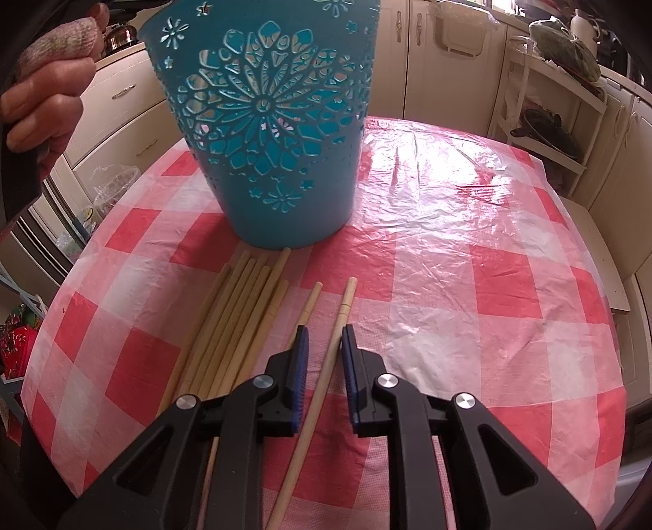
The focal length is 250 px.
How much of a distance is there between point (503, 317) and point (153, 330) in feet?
0.732

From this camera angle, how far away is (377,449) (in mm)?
93

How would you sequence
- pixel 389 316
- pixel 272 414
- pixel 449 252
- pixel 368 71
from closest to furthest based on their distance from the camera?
1. pixel 272 414
2. pixel 368 71
3. pixel 389 316
4. pixel 449 252

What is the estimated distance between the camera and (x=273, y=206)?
0.134 meters

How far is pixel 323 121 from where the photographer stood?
0.324ft

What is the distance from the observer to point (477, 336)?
0.121 meters

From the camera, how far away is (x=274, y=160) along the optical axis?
10.9 cm

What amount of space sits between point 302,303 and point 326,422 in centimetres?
6.8

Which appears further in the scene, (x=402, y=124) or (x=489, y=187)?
(x=402, y=124)

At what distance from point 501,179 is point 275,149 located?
23.9 centimetres

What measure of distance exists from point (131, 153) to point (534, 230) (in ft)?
4.445

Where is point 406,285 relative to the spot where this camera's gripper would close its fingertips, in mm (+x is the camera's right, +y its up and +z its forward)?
(47, 29, 16)

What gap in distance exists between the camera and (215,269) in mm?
161

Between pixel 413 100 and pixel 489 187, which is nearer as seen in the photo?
pixel 489 187

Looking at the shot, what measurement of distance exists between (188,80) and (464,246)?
7.52 inches

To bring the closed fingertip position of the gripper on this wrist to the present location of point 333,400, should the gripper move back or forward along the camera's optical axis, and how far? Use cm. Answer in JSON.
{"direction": "back", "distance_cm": 1.9}

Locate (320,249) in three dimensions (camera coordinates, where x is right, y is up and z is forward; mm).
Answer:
(-4, 16, 166)

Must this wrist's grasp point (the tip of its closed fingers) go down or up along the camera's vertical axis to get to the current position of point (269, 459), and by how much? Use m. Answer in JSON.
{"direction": "down", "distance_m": 0.052}

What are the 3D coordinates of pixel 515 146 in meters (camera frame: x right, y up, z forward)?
(0.632, 0.421, 0.577)

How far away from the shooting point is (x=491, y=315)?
0.128 metres

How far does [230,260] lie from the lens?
166mm

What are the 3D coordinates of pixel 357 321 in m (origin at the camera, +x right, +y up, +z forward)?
(0.017, -0.026, 0.135)

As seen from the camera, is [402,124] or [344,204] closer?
[344,204]

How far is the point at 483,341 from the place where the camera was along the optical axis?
0.119 m

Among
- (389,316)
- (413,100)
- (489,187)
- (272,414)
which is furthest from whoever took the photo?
(413,100)

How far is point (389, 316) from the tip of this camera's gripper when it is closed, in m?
0.036

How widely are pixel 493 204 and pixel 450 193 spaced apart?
0.044 meters
